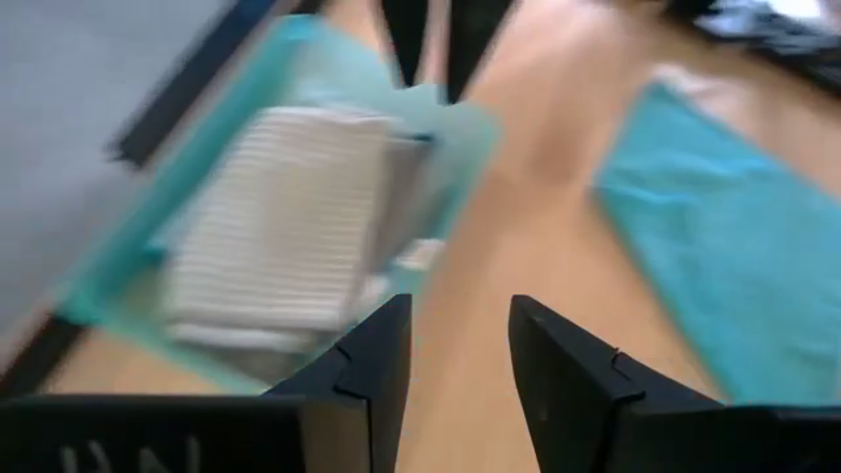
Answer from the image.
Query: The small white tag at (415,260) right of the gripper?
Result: No.
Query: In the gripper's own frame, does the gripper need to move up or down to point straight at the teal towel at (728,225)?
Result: Down.
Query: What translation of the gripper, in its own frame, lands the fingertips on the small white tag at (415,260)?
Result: Left by 1.6 centimetres, down by 5.4 centimetres, forward by 16.4 centimetres.
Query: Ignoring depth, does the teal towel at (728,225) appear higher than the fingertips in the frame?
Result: Yes.
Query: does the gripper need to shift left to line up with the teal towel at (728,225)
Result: No.
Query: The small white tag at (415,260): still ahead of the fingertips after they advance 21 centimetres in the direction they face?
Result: No.
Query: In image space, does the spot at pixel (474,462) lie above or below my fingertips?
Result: Below.
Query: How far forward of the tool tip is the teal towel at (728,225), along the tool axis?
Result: 31.0 centimetres.
